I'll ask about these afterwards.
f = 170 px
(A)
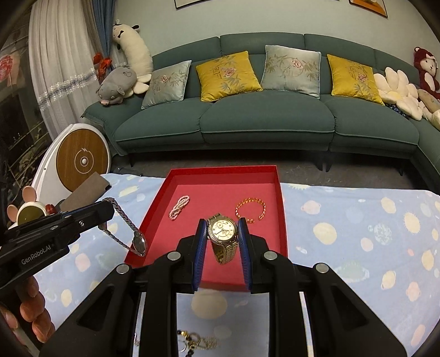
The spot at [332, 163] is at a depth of 948 mm.
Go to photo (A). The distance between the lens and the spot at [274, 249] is 251 mm.
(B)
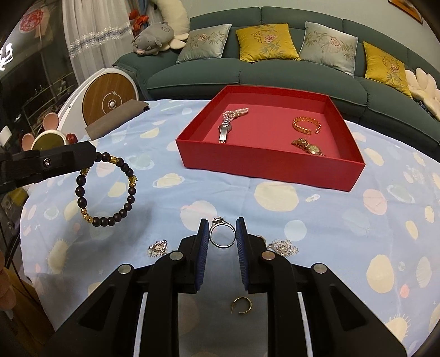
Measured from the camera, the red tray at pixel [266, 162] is 194 mm away.
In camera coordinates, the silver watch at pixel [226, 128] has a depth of 283 mm.
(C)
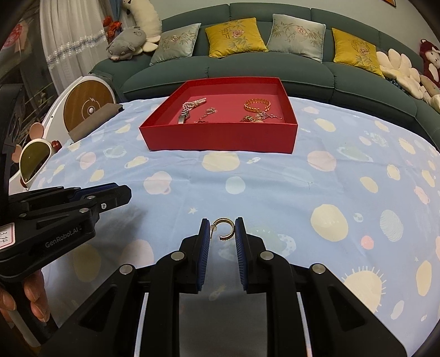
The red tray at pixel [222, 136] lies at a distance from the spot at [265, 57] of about 914 mm.
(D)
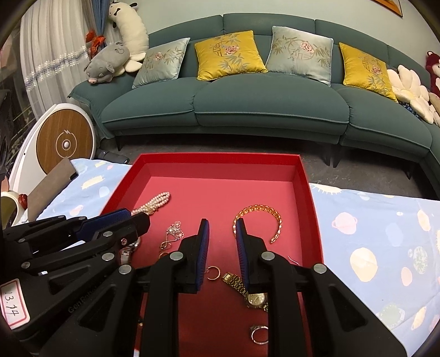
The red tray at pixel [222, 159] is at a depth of 237 mm.
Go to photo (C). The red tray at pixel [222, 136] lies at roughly 238 mm from the camera.
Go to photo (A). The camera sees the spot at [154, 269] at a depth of 66 mm.
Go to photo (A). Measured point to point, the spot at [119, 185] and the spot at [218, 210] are 335 mm apart.
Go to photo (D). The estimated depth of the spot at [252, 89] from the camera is 676 mm.
